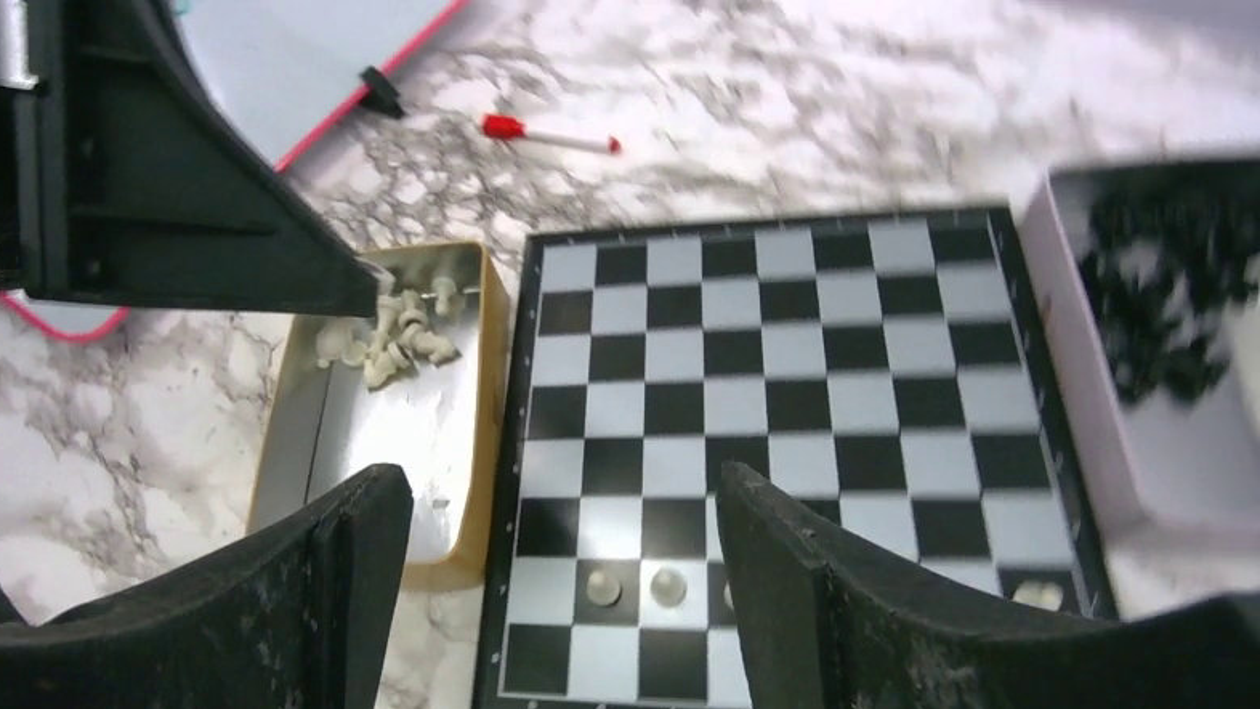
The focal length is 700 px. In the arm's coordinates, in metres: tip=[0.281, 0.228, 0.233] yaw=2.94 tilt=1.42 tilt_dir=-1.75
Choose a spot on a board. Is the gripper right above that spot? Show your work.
Board: pixel (818, 348)
Spot straight below the gripper: (638, 652)
Gap right in the picture ≈ 0.104 m
Gap up in the picture ≈ 0.147 m
Picture right, in the arm's axes = (cos(yaw), sin(yaw)) = (cos(2.94), sin(2.94)) = (-0.980, 0.200)
Picture up, in the arm's axes = (-sin(yaw), cos(yaw)) = (-0.200, -0.980)
Move = gap right × picture right + gap up × picture up = 0.104 × (-0.980, 0.200) + 0.147 × (-0.200, -0.980) = (-0.131, -0.123) m
New position = tip + move = (0.281, 0.228) + (-0.131, -0.123) = (0.150, 0.105) m
Distance to move = √((-0.131)² + (-0.123)²) = 0.180 m
Lined up (within 0.02 m)? 0.180 ≥ 0.02, so no
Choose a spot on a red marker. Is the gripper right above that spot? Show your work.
Red marker: pixel (502, 127)
Spot straight below the gripper: (638, 652)
Gap right in the picture ≈ -0.080 m
Gap up in the picture ≈ 0.358 m
Picture right, in the arm's axes = (cos(yaw), sin(yaw)) = (cos(2.94), sin(2.94)) = (-0.980, 0.200)
Picture up, in the arm's axes = (-sin(yaw), cos(yaw)) = (-0.200, -0.980)
Move = gap right × picture right + gap up × picture up = -0.080 × (-0.980, 0.200) + 0.358 × (-0.200, -0.980) = (0.007, -0.367) m
New position = tip + move = (0.281, 0.228) + (0.007, -0.367) = (0.288, -0.139) m
Distance to move = √(0.007² + (-0.367)²) = 0.367 m
Lined up (within 0.02 m)? 0.367 ≥ 0.02, so no
